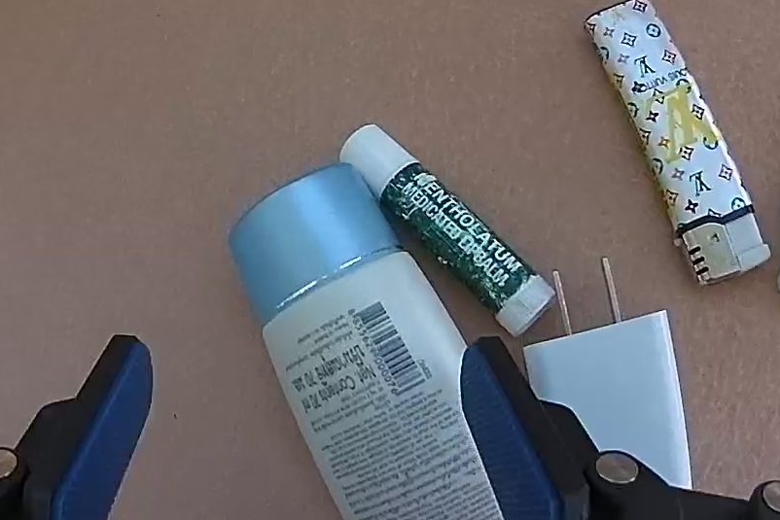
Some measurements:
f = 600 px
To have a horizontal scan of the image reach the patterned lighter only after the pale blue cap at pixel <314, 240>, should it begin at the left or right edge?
left
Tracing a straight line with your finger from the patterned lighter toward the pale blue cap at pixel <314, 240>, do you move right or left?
left
